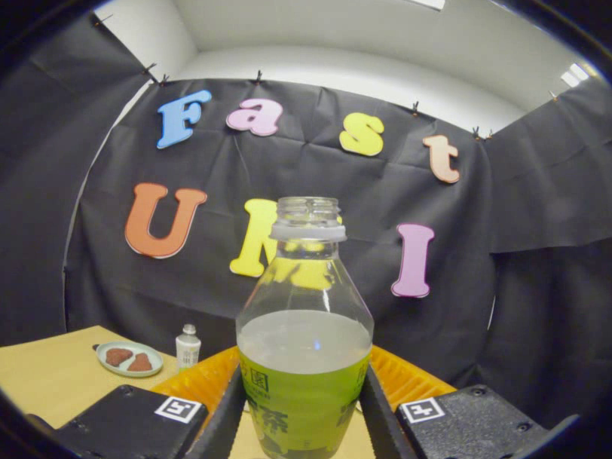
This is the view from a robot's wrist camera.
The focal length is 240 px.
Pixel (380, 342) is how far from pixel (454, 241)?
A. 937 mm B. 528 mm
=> B
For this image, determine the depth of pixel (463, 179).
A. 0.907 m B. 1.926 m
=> A
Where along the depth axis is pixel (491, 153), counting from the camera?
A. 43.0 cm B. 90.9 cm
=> B
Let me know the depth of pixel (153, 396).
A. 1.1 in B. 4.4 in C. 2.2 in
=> C
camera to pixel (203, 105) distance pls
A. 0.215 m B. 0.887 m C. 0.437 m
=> B
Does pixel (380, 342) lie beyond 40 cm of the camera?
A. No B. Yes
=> B
